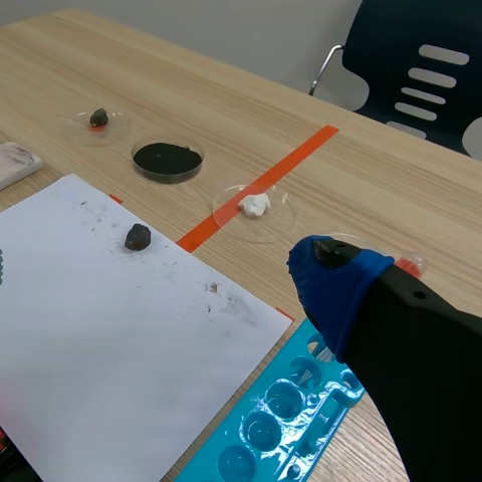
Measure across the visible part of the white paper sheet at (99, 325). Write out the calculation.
Actual size ≈ 21.7 cm
Edge pixels: (18, 446), (161, 235)
Size in pixels = √((161 - 18)² + (446 - 235)²) = 255 px
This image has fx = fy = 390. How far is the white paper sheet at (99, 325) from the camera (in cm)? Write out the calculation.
Distance = focal length · actual size / size in pixels = 390 · 21.7 / 255 = 33.2 cm
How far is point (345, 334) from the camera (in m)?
0.098
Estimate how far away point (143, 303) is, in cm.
34.4
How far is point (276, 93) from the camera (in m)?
0.624
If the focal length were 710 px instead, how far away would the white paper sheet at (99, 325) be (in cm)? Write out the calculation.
Distance = focal length · actual size / size in pixels = 710 · 21.7 / 255 = 60.4 cm
